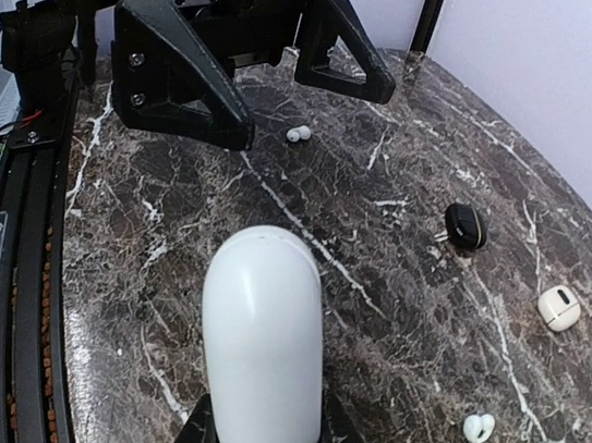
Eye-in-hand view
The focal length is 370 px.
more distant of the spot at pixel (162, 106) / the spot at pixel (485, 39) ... the spot at pixel (485, 39)
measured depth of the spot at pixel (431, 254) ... 345 millimeters
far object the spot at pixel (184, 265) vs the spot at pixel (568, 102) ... the spot at pixel (568, 102)
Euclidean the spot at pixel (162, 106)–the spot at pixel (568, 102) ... 655 millimeters
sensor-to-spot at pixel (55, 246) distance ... 270 millimeters
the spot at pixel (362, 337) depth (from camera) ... 272 millimeters
